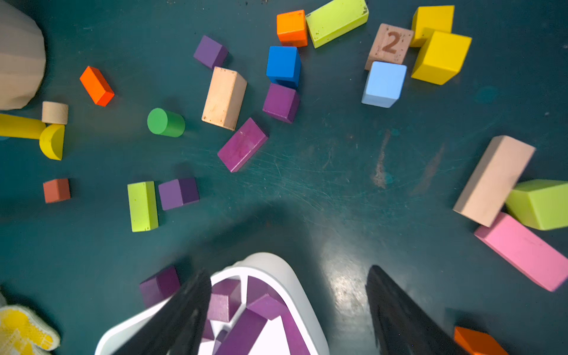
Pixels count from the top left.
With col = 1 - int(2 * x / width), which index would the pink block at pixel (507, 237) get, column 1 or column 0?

column 0

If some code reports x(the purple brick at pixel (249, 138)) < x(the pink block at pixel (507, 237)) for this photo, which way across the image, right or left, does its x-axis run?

right

